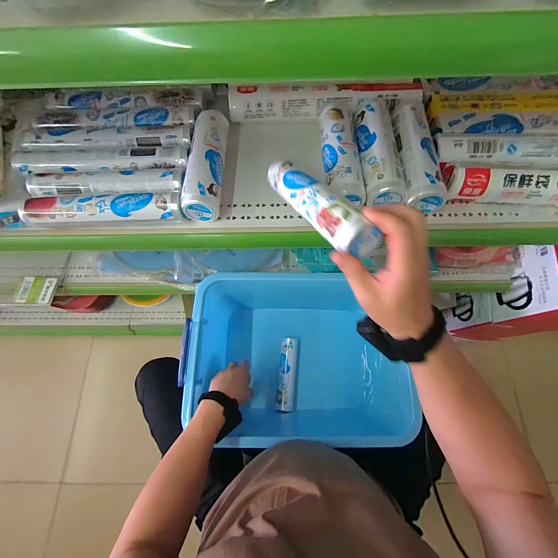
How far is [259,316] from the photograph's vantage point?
2.862 feet

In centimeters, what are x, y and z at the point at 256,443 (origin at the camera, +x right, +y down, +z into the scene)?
(-4.5, 33.3, 53.0)

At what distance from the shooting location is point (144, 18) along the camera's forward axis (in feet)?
0.624

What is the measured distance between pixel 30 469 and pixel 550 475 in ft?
7.953

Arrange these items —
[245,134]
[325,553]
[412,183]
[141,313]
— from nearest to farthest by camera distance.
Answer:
[325,553] < [412,183] < [245,134] < [141,313]

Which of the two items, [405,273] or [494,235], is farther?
[494,235]

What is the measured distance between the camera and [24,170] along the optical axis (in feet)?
1.477

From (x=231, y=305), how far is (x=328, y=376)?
38.4 centimetres

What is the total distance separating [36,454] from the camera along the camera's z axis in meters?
1.295

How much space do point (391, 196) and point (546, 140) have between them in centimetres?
26.6

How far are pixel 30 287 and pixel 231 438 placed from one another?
26.11 inches

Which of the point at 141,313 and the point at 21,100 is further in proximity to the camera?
the point at 141,313

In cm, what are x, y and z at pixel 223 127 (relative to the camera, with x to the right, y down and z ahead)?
(-9.9, -26.8, 46.5)

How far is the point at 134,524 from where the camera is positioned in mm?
337

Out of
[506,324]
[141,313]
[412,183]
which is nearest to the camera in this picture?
[412,183]

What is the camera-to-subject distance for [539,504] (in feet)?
0.880

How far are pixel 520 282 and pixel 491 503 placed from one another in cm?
56.9

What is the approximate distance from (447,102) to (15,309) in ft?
5.060

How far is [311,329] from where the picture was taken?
2.840 ft

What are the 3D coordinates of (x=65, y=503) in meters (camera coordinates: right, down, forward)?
(-0.841, 0.883, 1.032)

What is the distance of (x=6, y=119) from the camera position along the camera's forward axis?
1.575 ft

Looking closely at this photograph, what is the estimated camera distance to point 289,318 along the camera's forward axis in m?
0.878
